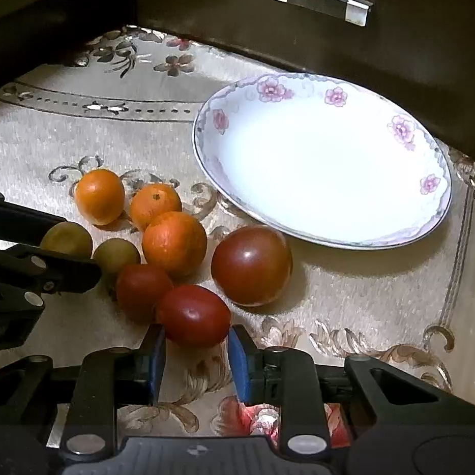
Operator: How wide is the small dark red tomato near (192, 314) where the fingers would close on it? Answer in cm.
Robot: 3.1 cm.
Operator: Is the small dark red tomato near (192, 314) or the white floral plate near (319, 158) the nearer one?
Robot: The small dark red tomato.
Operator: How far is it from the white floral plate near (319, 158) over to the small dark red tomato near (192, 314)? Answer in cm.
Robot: 16.9 cm.
